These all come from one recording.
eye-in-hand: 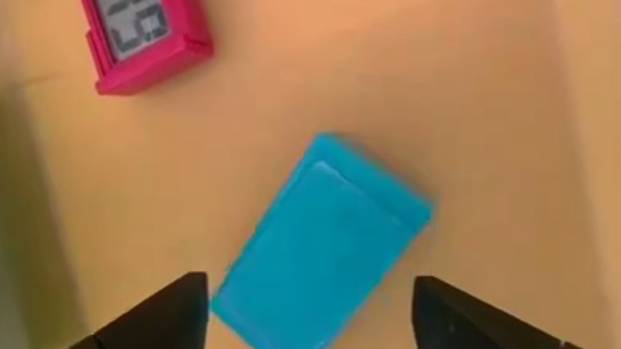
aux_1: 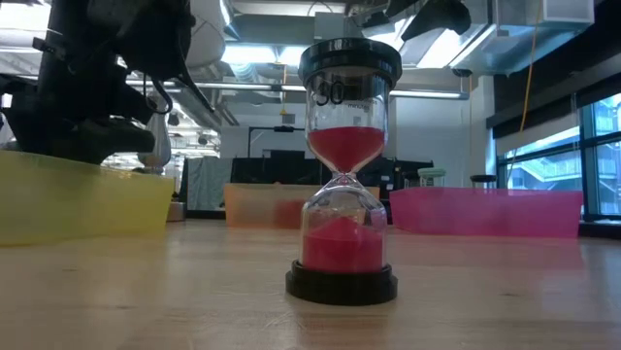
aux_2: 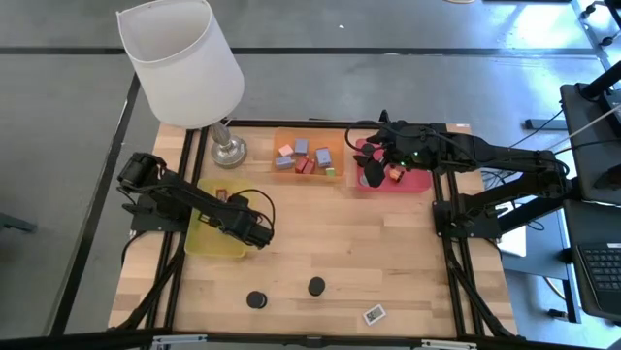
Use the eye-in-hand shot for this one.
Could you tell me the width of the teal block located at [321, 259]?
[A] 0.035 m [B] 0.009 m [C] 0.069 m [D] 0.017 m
A
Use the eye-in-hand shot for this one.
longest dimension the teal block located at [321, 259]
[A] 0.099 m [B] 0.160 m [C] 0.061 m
C
